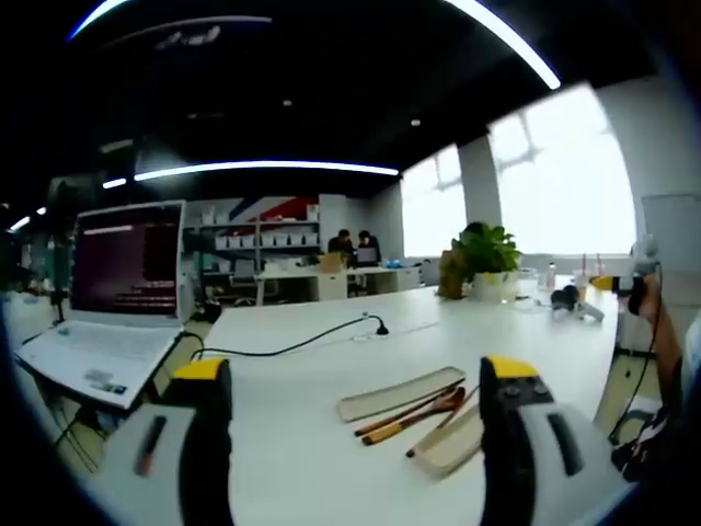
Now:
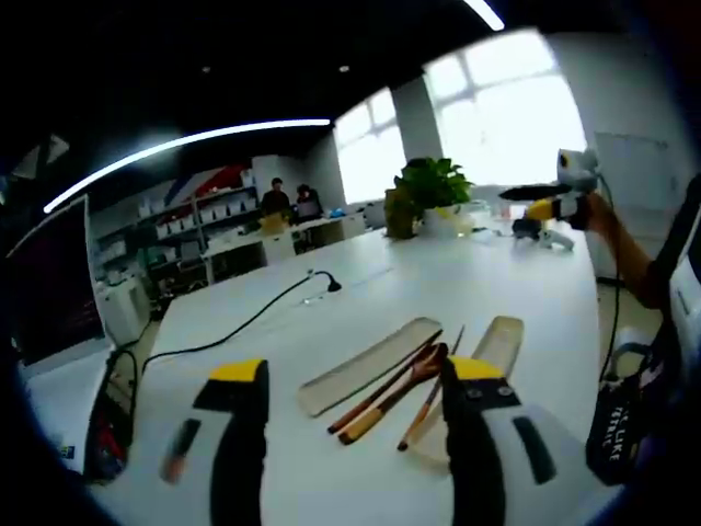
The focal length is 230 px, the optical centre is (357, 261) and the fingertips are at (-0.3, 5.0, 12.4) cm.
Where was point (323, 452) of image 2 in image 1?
[347, 449]
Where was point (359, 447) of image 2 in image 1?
[377, 449]
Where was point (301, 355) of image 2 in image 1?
[344, 378]
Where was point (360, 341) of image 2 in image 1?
[396, 376]
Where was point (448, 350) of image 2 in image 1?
[465, 392]
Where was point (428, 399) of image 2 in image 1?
[440, 424]
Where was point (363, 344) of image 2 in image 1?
[397, 379]
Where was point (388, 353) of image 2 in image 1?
[417, 388]
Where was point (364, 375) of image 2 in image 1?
[394, 400]
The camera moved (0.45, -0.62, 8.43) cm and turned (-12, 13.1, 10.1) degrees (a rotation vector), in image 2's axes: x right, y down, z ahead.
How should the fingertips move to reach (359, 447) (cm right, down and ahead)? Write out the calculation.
Match in image 1: (377, 449)
Lens distortion: significant, but it mostly cancels in the depth
With the camera's turn undone = (377, 449) rotated by (12, -13.1, -10.1) degrees = (350, 378)
Parallax in y = 378 - 447 = -69 px
Pixels from centre = 378 - 261 = 117 px
Depth = (focal length * move down - pixels from centre * move ahead) / parallax = (230 * (-0.62) - 117 * 8.43) / (-69) = (-142.6 - 986.31) / (-69) = -1128.91 / (-69) = 16.4 cm
Right of the camera ≈ 0.2 cm
Down from the camera ≈ 17.6 cm
From the fingertips = (right, down, depth) - fingertips = (0.2, 17.6, 16.4) - (-0.3, 5.0, 12.4) = (0.5, 12.6, 4.0) cm
Would closing now pinch that exact spot? no
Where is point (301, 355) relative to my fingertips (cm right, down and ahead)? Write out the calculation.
Match in image 1: (344, 378)
Lens distortion: too large to triangulate
Depth by eye ≈ 34.3 cm
Right of the camera ≈ -9.0 cm
Down from the camera ≈ 15.3 cm
From the fingertips = (right, down, depth) - fingertips = (-9.0, 15.3, 34.3) - (-0.3, 5.0, 12.4) = (-8.7, 10.3, 21.9) cm
Would closing now pinch that exact spot? no
